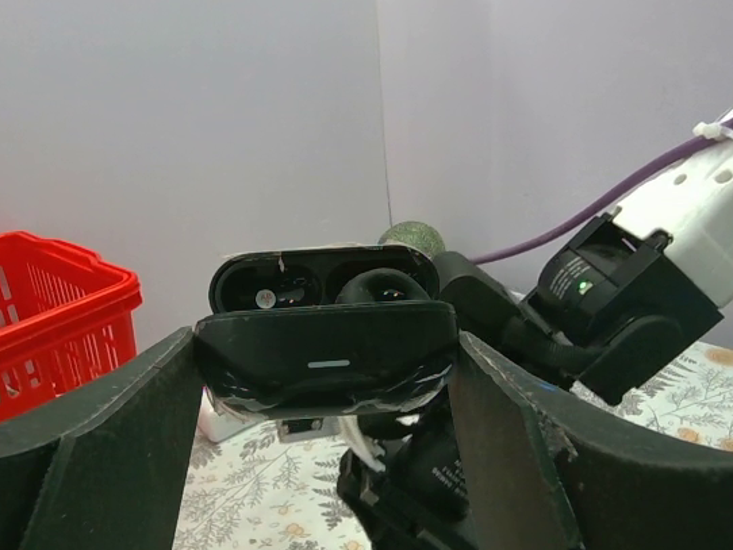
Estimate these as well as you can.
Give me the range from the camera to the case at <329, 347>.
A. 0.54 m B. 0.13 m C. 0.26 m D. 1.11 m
B
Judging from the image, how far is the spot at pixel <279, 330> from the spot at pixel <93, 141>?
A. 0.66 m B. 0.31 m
A
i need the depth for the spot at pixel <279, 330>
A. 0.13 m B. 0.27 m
A
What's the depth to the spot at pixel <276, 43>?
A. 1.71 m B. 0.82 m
B
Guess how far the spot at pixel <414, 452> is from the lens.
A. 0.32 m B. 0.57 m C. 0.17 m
A
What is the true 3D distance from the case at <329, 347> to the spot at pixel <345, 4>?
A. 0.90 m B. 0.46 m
A
